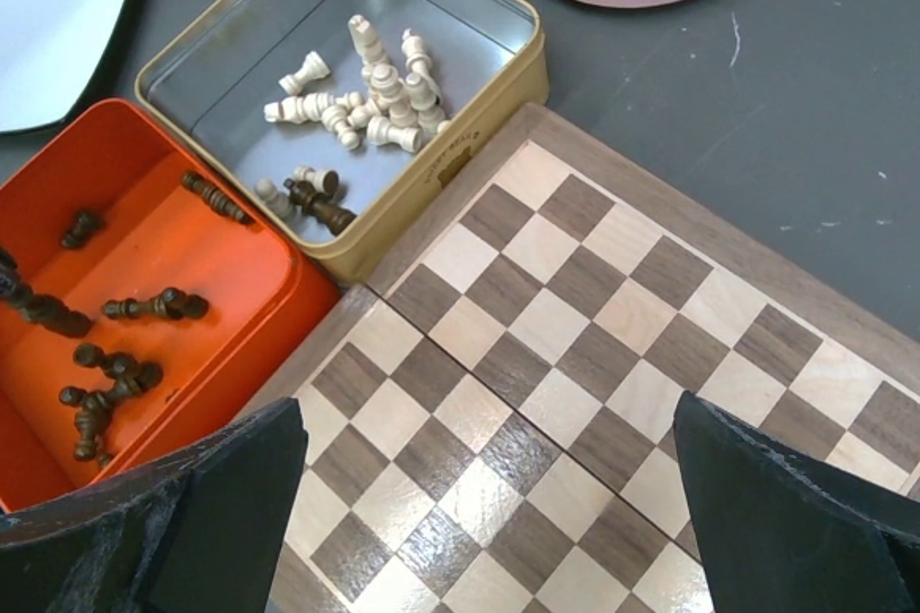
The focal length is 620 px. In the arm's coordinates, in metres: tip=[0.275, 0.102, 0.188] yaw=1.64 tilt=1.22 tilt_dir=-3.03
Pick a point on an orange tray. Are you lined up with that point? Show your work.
Orange tray: at (114, 166)
Where the gripper would land if lowered straight down: (534, 483)
Error right in the picture ≈ -0.266 m
Error up in the picture ≈ 0.202 m
Picture right, in the arm's axes = (cos(yaw), sin(yaw)) = (cos(1.64), sin(1.64)) = (-0.069, 0.998)
Picture up, in the arm's axes = (-sin(yaw), cos(yaw)) = (-0.998, -0.069)
Move = error right × picture right + error up × picture up = -0.266 × (-0.069, 0.998) + 0.202 × (-0.998, -0.069) = (-0.183, -0.279) m
New position = tip + move = (0.275, 0.102) + (-0.183, -0.279) = (0.092, -0.177) m
Distance to move = √((-0.183)² + (-0.279)²) = 0.334 m
Lined up (within 0.02 m)? 0.334 ≥ 0.02, so no
